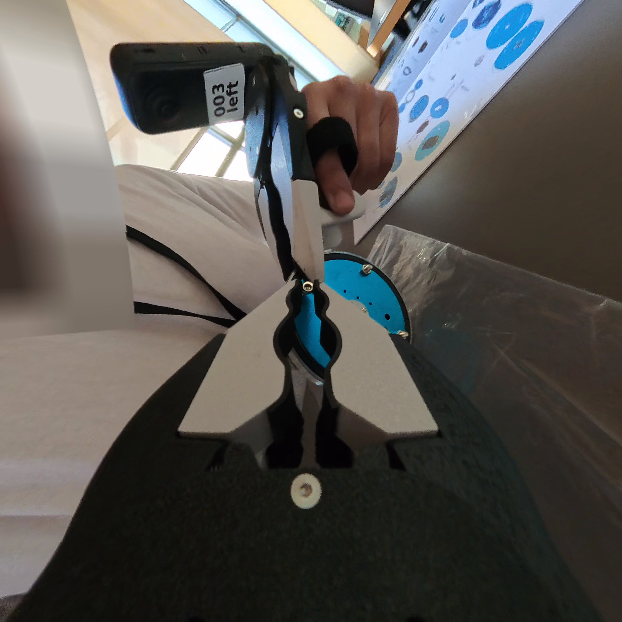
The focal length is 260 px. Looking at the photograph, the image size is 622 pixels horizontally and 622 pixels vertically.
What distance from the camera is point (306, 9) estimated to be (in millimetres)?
3361

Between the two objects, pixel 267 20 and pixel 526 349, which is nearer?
pixel 526 349

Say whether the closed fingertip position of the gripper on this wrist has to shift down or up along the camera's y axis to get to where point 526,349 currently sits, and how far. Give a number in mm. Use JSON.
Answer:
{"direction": "down", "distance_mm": 32}

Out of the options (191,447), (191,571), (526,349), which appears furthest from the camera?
(526,349)

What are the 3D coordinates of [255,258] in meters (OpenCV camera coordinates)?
(-0.070, -0.067, 0.329)

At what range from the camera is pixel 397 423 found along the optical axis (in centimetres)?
6.5

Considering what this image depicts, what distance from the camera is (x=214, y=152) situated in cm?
254.3

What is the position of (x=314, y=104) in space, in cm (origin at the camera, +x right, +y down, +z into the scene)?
(0.2, -13.8, 17.4)

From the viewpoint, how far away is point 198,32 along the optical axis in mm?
2678

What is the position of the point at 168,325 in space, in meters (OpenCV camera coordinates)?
(-0.142, 0.014, 0.260)

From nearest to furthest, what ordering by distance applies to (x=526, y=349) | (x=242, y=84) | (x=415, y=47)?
(x=526, y=349) < (x=242, y=84) < (x=415, y=47)

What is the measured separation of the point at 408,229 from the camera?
240 millimetres

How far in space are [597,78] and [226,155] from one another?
3005 millimetres

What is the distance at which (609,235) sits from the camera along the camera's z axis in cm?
10.9

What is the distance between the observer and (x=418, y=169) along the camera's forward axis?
26.5 cm

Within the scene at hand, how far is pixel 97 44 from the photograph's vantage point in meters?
2.137

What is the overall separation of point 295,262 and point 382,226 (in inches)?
6.51

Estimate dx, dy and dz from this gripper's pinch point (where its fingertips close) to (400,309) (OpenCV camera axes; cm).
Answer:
(6.2, 1.4, 2.7)

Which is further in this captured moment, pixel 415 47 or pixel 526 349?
pixel 415 47

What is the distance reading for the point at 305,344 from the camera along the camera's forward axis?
0.149 metres

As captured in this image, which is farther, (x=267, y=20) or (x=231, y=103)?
(x=267, y=20)

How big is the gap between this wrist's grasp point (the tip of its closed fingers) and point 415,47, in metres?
0.443

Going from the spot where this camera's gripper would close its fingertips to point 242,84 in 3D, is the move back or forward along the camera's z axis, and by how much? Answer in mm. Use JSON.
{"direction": "forward", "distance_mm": 37}

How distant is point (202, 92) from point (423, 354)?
0.230 m

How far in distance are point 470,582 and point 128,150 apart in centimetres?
290.7

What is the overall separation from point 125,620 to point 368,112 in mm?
249

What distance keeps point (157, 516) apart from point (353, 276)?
155mm
